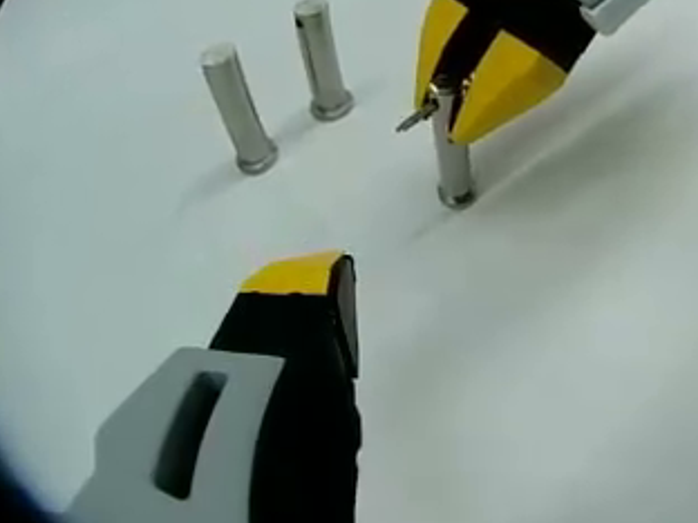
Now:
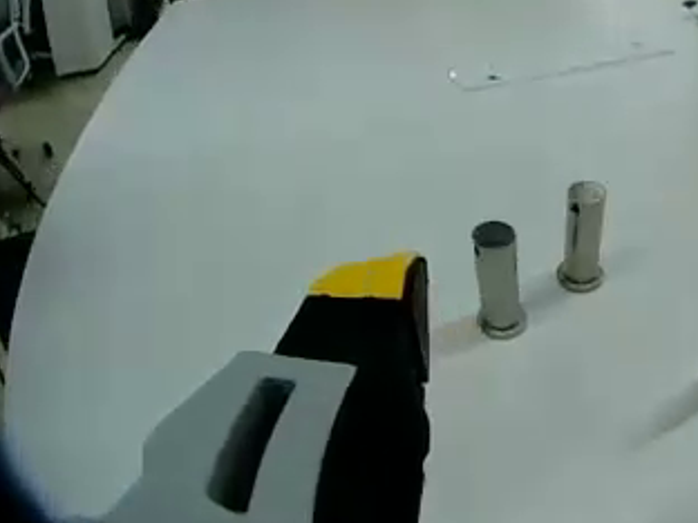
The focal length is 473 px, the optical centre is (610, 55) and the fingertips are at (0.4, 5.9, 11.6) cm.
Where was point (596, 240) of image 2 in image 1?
[333, 61]
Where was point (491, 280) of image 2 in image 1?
[230, 113]
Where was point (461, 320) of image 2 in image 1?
[226, 164]
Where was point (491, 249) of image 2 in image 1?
[214, 72]
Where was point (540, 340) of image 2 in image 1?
[292, 170]
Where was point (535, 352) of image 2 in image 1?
[288, 181]
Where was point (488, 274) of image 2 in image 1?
[226, 106]
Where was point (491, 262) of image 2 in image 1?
[222, 90]
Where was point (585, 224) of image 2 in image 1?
[315, 44]
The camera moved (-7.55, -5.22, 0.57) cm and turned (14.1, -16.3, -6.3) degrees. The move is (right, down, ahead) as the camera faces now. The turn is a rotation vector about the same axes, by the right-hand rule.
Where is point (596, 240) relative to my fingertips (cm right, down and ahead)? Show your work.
Same point in image 1: (333, 61)
Lens distortion: too large to triangulate
Depth by eye ≈ 23.8 cm
Right of the camera ≈ -0.8 cm
Down from the camera ≈ 9.8 cm
Offset = (right, down, depth) - fingertips = (-0.8, 9.8, 23.8) - (0.4, 5.9, 11.6) = (-1.2, 3.9, 12.2) cm
If I closed now, would that point be between the fingertips? no
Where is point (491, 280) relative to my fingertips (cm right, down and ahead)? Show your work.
Same point in image 1: (230, 113)
Lens distortion: too large to triangulate
Depth by eye ≈ 19.3 cm
Right of the camera ≈ -5.5 cm
Down from the camera ≈ 10.2 cm
Offset = (right, down, depth) - fingertips = (-5.5, 10.2, 19.3) - (0.4, 5.9, 11.6) = (-5.9, 4.3, 7.7) cm
If I closed now, would that point be between the fingertips? no
